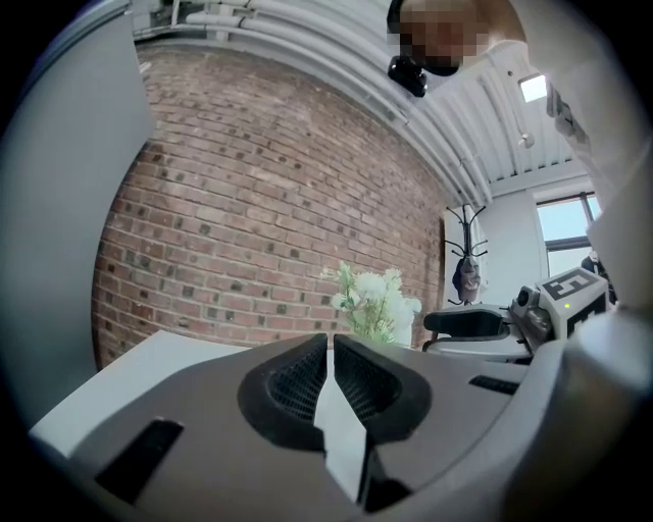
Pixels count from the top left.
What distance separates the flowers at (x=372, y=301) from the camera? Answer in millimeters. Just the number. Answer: 275
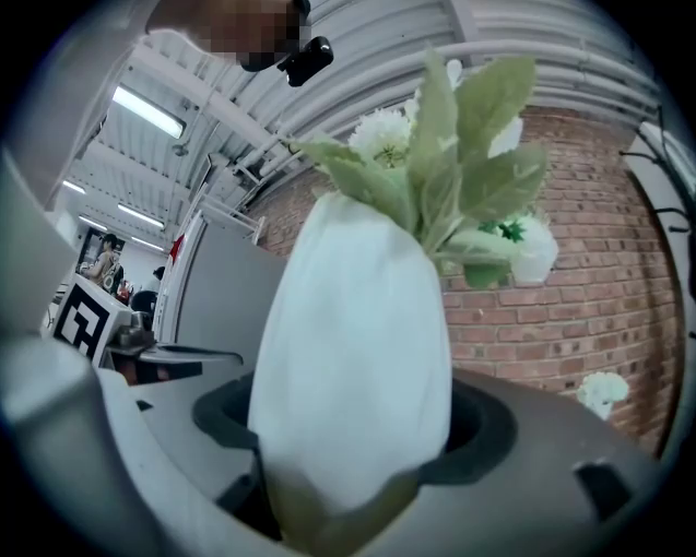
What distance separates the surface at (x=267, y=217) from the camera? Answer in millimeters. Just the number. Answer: 1494
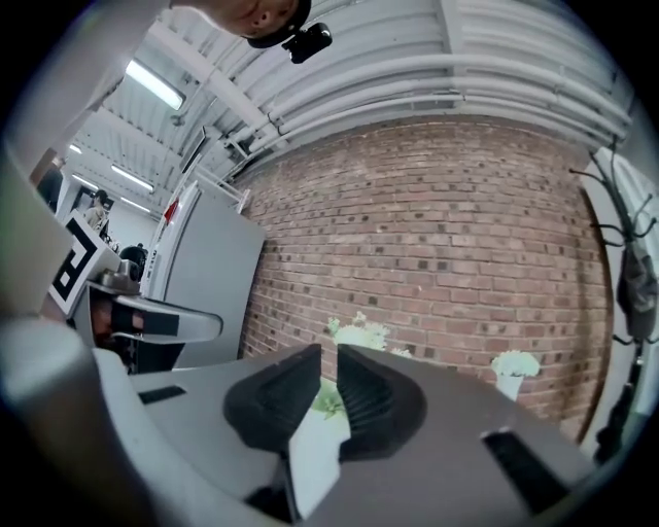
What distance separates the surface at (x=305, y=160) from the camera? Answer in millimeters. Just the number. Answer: 1220
